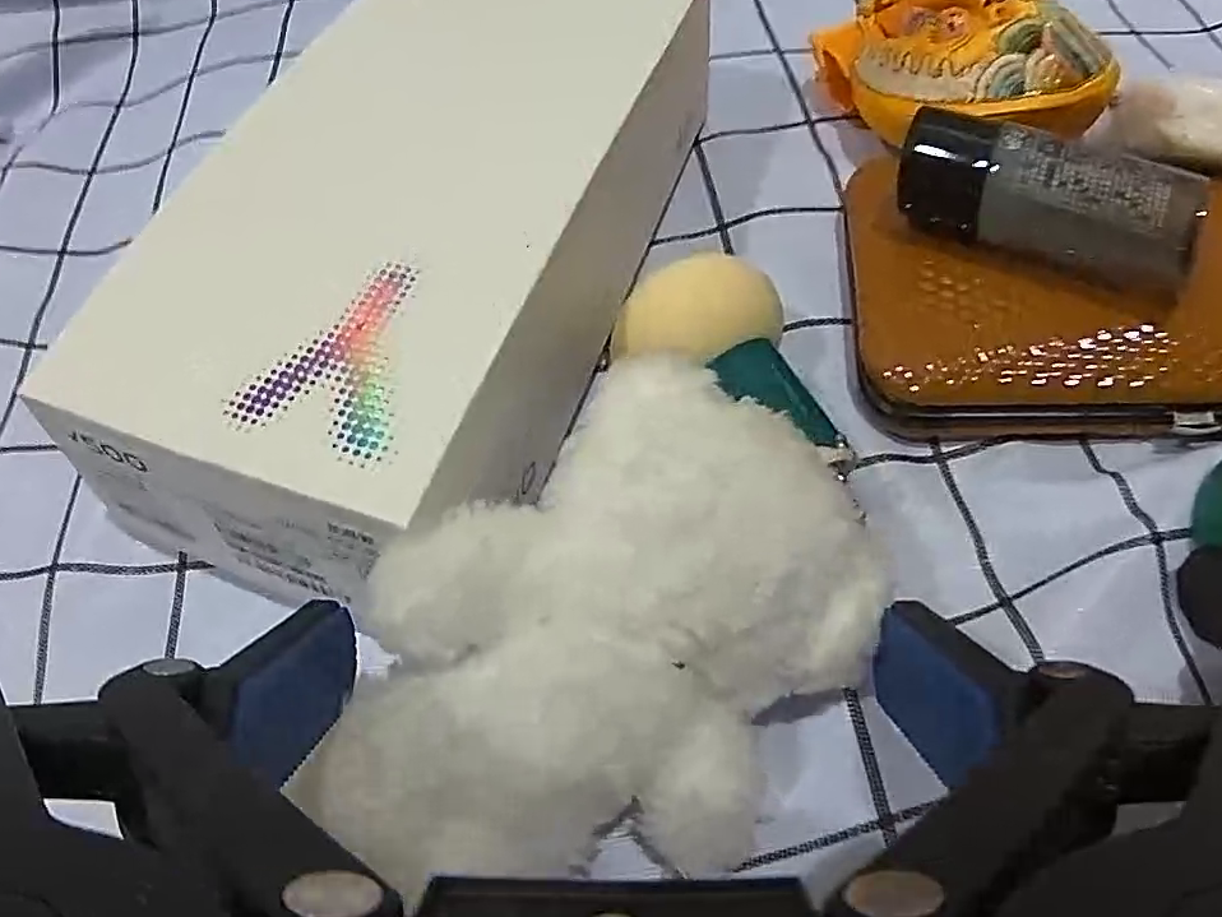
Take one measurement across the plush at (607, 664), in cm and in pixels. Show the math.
True size ≈ 6.7 cm
Edge pixels: (404, 534), (760, 762)
Size in the image = √((760 − 404)² + (762 − 534)²) = 423 px
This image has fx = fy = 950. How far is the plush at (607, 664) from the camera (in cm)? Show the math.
Distance from the camera = focal length × true size ÷ size in the image = 950 × 6.7 ÷ 423 = 15.0 cm
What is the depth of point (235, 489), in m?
0.153
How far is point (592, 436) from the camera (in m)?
0.158
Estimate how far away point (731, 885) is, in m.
0.062
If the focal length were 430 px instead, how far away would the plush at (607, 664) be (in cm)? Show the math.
Distance from the camera = focal length × true size ÷ size in the image = 430 × 6.7 ÷ 423 = 6.8 cm
